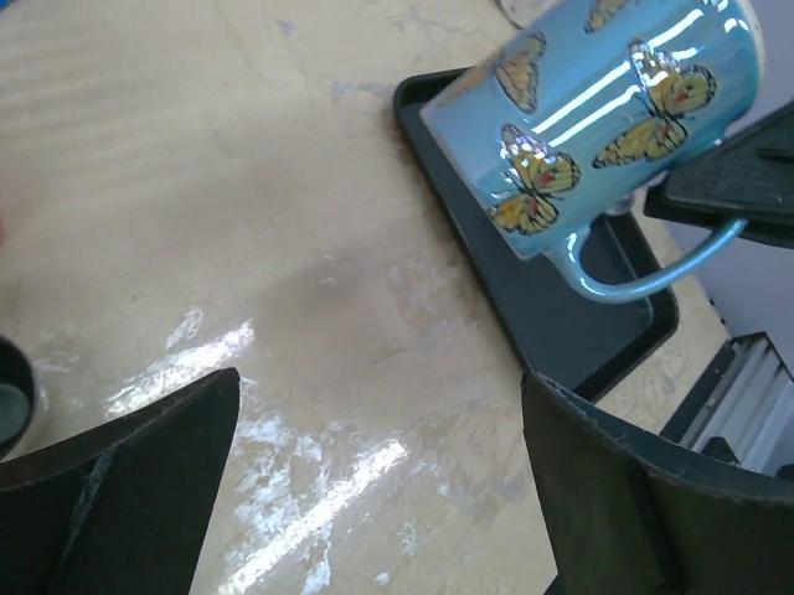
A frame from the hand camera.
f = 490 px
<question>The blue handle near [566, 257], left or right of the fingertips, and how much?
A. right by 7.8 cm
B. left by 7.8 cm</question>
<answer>A</answer>
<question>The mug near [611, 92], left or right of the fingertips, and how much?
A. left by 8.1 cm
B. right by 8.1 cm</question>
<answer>B</answer>
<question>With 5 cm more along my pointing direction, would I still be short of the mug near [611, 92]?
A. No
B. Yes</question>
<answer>B</answer>
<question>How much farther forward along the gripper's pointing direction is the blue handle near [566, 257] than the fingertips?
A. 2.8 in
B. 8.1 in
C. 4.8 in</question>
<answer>A</answer>
